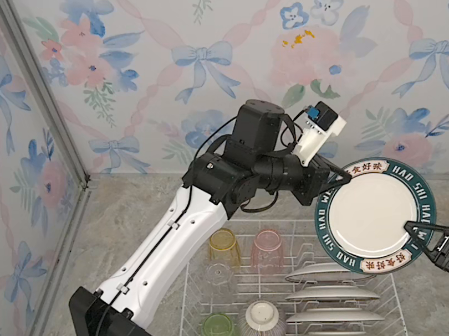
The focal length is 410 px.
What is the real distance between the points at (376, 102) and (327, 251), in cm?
54.0
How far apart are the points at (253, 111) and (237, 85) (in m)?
0.529
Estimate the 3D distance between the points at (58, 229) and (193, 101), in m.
0.520
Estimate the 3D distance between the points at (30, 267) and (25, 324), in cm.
13.4
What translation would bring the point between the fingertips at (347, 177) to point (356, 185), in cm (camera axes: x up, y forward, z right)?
-1.3, 0.1, 1.6
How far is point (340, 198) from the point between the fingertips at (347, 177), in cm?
3.8
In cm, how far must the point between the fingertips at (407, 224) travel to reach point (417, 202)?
4.1
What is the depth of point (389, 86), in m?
1.045
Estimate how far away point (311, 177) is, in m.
0.618
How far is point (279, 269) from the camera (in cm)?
99.5
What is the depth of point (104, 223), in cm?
112.2
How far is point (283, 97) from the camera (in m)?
1.066
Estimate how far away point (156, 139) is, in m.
1.147
